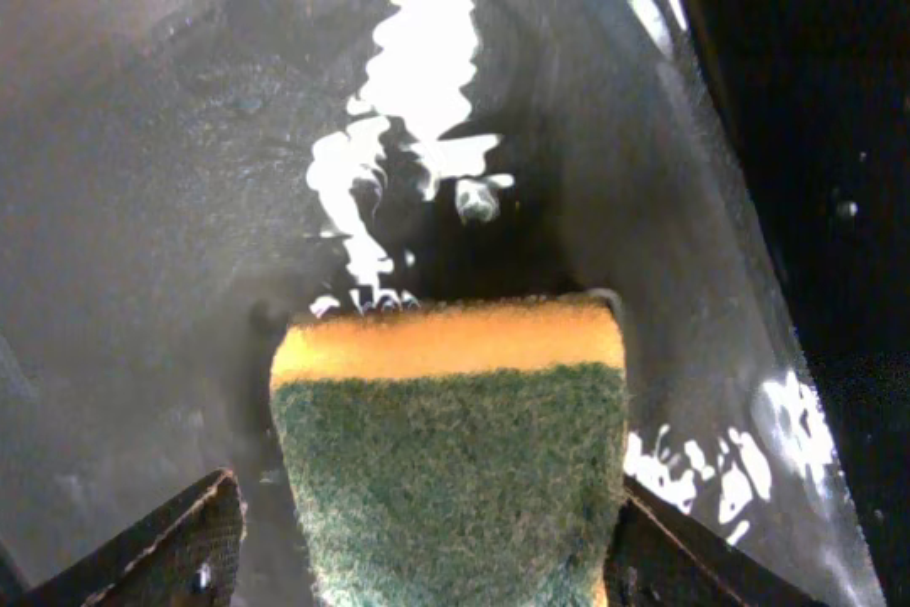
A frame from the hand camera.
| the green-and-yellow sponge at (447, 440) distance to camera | 82 millimetres. |
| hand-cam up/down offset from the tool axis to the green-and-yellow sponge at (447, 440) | 18 millimetres up. |
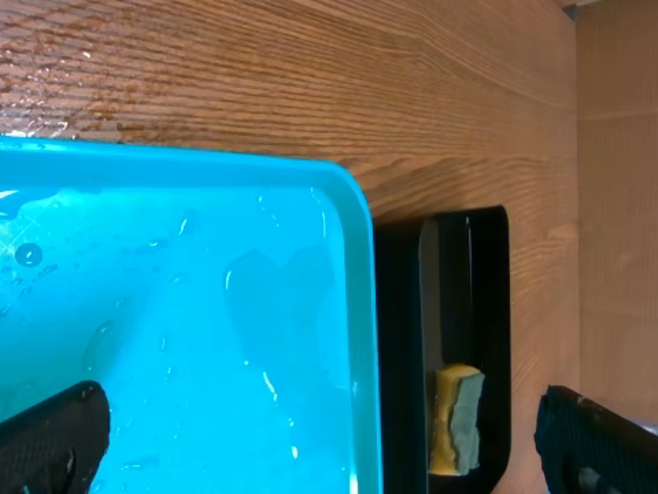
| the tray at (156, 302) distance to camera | 200 millimetres. |
